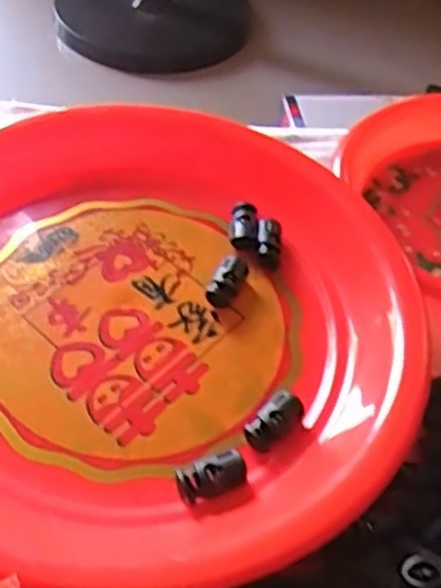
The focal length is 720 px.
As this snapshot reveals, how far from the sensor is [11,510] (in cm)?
26.9

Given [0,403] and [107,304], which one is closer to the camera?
[0,403]

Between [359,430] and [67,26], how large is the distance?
121.3 centimetres

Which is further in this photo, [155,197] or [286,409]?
[155,197]

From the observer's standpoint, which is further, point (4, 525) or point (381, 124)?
point (381, 124)

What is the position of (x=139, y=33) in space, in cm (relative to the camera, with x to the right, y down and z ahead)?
(-16.2, -52.3, 140.4)

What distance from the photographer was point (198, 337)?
337 millimetres

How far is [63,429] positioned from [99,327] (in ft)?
0.169

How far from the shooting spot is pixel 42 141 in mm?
385

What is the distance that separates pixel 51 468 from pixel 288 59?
4.570 ft

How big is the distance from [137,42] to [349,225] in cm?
116.2

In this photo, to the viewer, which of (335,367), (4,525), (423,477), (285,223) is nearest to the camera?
(4,525)

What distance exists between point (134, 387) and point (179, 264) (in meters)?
0.075

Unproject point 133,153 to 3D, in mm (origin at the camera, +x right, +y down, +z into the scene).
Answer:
(-49, -80, 401)

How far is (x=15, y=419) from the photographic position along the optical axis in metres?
0.304

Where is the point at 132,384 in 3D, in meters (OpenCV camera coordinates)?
(-0.039, 0.039, 0.318)

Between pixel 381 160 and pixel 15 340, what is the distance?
236 mm

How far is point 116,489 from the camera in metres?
0.292

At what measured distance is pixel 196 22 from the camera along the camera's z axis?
146.4 cm

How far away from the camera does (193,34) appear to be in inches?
57.99

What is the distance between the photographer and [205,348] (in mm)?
335

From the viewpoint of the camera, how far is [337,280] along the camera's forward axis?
360mm

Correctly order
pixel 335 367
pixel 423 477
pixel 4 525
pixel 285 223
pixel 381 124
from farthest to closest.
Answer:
pixel 381 124, pixel 285 223, pixel 335 367, pixel 423 477, pixel 4 525
